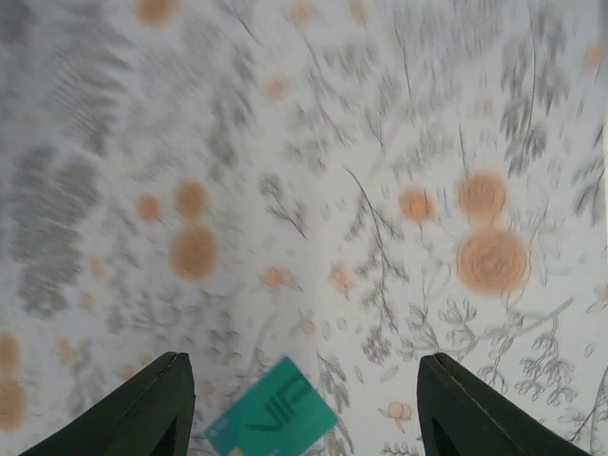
Checking: how far is the spot at x=469, y=313 from my camera right now (cm)?

24.6

which is deeper the spot at x=348, y=299 or the spot at x=78, y=339

spot at x=78, y=339

What's the camera's distance to the spot at x=269, y=211 (cm)?

29.1

How much distance separates the camera from the spot at x=195, y=250 (cm)?

30.6

